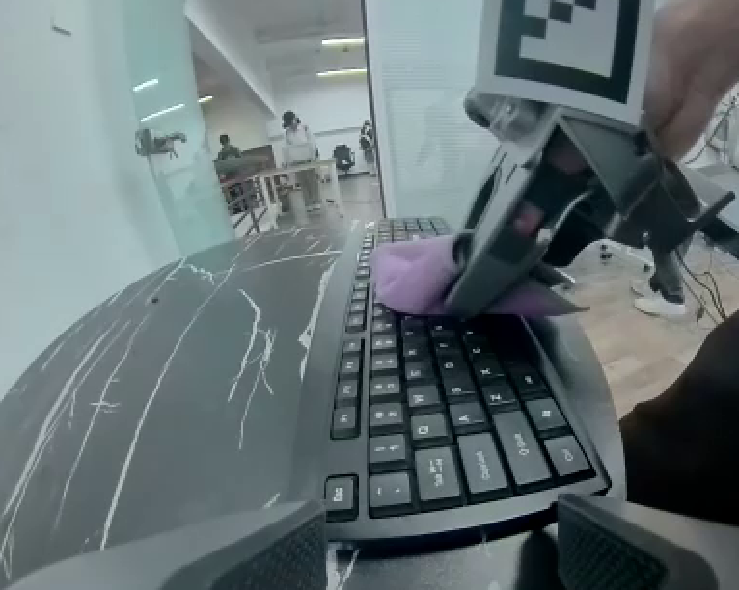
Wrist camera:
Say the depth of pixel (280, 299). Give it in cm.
32.0cm.
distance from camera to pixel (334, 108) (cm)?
421.0cm.
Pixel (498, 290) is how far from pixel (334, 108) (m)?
4.935m.
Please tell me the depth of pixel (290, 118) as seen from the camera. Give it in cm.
419.1cm.
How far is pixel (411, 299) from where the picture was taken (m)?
0.184m.
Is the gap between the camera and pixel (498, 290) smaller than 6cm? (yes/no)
No.
